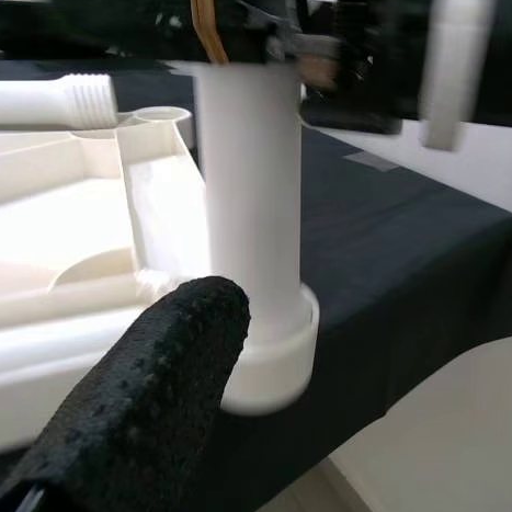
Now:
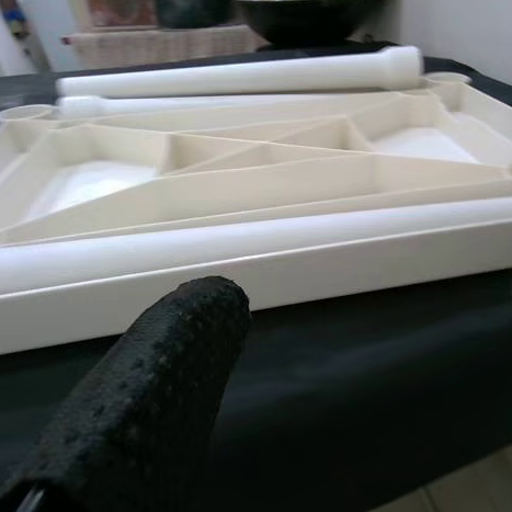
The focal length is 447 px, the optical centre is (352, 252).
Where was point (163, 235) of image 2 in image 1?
out of view
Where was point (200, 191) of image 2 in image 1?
out of view
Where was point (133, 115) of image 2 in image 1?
out of view
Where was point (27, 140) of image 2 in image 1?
out of view
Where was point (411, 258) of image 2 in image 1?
out of view
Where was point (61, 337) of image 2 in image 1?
out of view
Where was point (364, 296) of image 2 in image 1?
out of view
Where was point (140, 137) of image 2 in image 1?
out of view
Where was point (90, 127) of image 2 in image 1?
out of view
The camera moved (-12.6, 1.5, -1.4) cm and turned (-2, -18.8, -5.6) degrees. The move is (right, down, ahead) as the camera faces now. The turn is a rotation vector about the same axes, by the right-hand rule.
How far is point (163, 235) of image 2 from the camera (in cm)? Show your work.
Same point in image 1: out of view, so can't triangulate
Depth by eye ≈ 18.2 cm
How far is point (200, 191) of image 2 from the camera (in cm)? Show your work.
Same point in image 1: out of view, so can't triangulate
Depth by eye ≈ 27.4 cm
